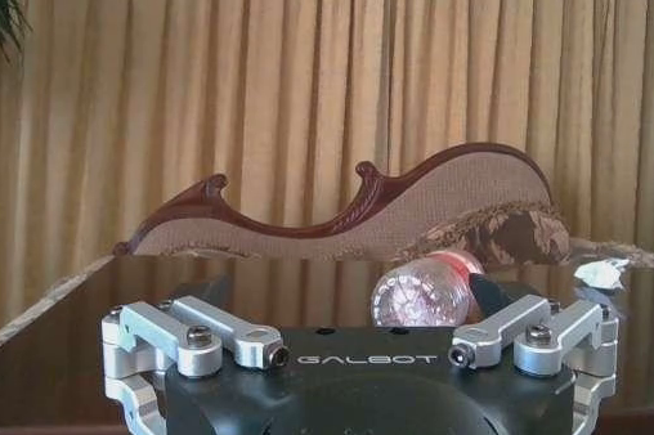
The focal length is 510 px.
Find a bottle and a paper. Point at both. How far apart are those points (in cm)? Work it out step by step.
Bottle: at (424, 294), depth ≈ 36.0 cm
Paper: at (601, 274), depth ≈ 62.8 cm
Offset in the image plane ≈ 27.9 cm
Depth offset = 62.8 − 36.0 = 26.8 cm
Straight-line distance = √(offset in the image plane² + depth offset²) = √(27.9² + 26.8²) = 38.7 cm
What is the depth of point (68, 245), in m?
2.267
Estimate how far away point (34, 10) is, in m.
2.213
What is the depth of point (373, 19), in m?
2.453
